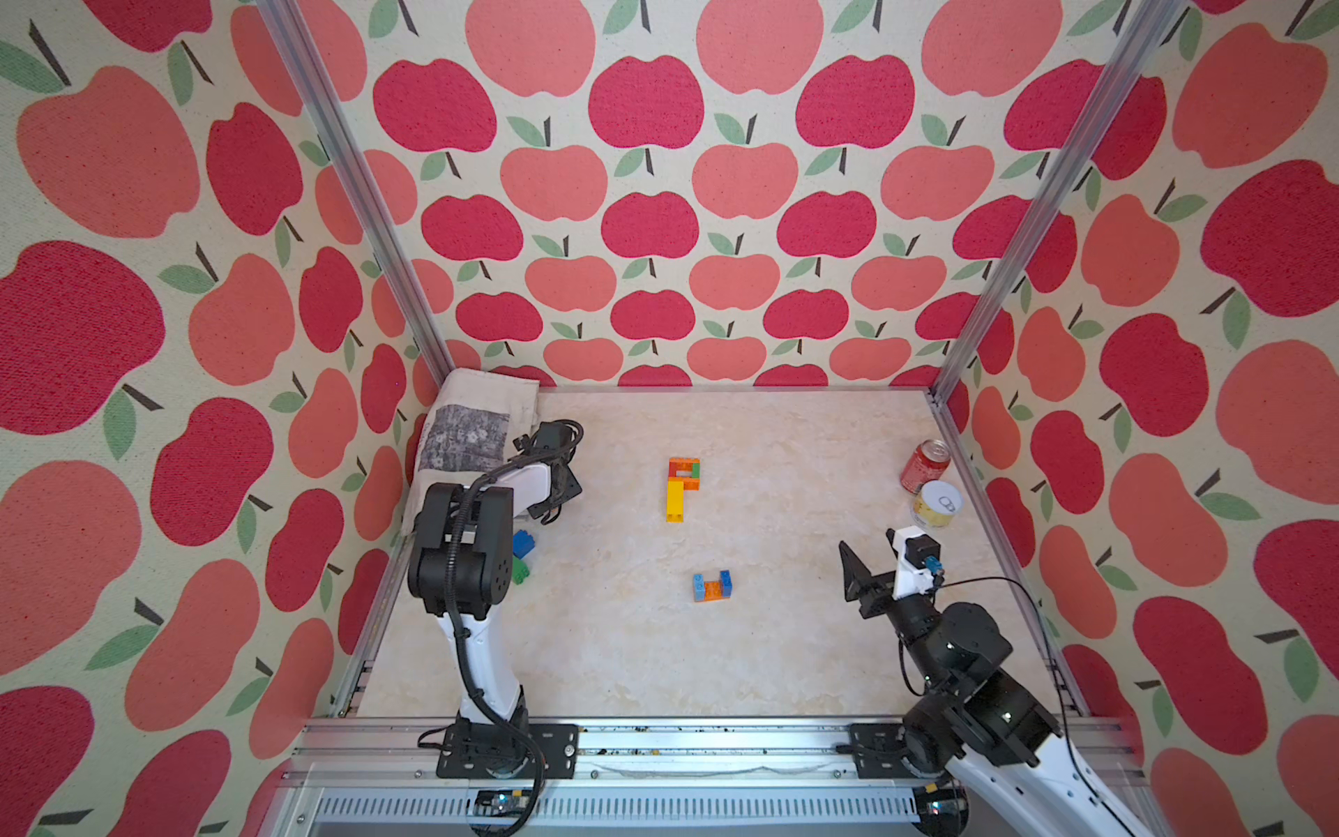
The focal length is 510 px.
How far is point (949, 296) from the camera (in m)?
1.084
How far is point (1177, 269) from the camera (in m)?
0.684
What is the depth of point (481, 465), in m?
1.028
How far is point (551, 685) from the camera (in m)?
0.817
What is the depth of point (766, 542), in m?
0.983
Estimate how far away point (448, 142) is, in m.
0.873
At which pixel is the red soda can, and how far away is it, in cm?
(929, 461), 96.5 cm
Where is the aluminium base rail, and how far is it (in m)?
(630, 779), 0.735 m
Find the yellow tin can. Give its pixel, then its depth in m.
(935, 504), 0.962 m
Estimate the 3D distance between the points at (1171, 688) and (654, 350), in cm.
103.3
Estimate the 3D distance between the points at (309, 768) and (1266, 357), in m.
1.345
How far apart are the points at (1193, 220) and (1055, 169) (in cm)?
26.9
